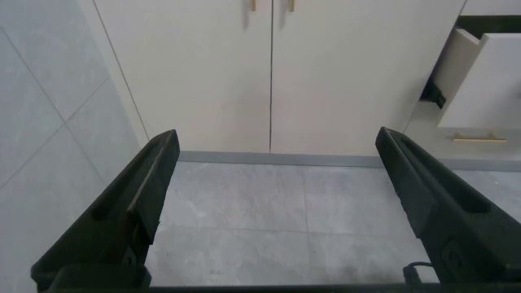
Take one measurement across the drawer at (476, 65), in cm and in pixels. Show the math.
True size ≈ 26.7 cm
Opposite edges: (476, 18), (476, 128)
Apparent size = 128 − 18 = 110 px
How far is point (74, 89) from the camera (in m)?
0.618
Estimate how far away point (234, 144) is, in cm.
92.7
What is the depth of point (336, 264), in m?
0.764
